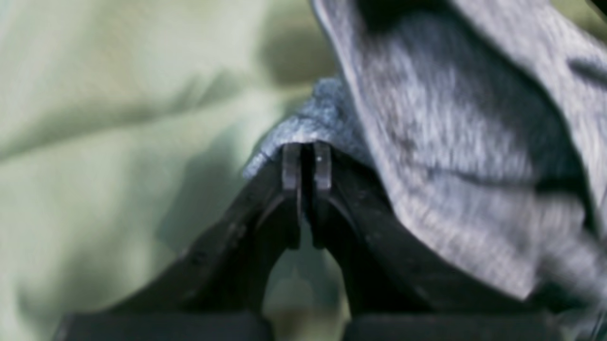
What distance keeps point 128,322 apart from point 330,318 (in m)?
0.100

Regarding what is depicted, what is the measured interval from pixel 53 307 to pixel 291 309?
0.091 meters

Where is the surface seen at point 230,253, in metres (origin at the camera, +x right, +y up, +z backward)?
(-0.019, -0.020, -0.063)

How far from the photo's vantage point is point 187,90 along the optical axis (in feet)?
0.374

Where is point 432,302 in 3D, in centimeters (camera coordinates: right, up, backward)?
(2.3, -2.4, -4.8)

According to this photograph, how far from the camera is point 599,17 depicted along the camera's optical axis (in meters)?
0.193

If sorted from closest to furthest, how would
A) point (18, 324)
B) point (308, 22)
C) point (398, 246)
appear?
1. point (398, 246)
2. point (18, 324)
3. point (308, 22)

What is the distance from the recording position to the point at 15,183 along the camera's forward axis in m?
0.094

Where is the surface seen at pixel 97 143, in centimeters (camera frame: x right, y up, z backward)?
(-8.5, 1.2, -10.3)

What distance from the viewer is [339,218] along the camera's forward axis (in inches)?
3.17

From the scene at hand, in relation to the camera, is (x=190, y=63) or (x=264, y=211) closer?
(x=264, y=211)

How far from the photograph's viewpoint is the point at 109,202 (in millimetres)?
102

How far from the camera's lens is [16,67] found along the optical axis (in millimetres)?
98

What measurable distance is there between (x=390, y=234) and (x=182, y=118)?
0.319ft

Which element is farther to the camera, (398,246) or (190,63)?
(190,63)

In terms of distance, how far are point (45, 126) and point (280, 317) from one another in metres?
0.123

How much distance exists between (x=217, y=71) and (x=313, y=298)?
113mm

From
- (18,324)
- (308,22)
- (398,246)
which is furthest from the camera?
(308,22)

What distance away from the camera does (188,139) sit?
11.2 centimetres

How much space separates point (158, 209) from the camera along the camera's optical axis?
106 mm

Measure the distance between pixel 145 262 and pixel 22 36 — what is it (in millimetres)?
103

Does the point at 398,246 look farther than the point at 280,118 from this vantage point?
No

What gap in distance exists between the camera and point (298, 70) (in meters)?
0.128
